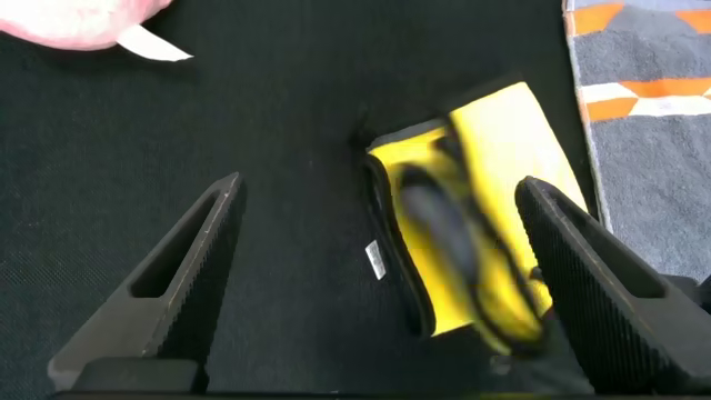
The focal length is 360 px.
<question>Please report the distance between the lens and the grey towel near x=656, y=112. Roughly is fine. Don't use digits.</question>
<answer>thirty centimetres</answer>
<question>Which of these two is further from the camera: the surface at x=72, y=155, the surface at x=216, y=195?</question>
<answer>the surface at x=72, y=155</answer>
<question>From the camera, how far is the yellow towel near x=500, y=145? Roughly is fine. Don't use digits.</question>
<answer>twenty-four centimetres</answer>
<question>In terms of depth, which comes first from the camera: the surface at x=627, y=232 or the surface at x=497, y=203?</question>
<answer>the surface at x=497, y=203</answer>
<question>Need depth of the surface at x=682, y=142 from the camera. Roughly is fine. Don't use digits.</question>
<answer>thirty-one centimetres</answer>
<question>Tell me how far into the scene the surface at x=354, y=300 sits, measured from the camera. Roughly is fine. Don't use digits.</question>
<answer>twenty-five centimetres</answer>
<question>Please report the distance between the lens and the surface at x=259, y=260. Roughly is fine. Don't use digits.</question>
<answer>twenty-five centimetres</answer>
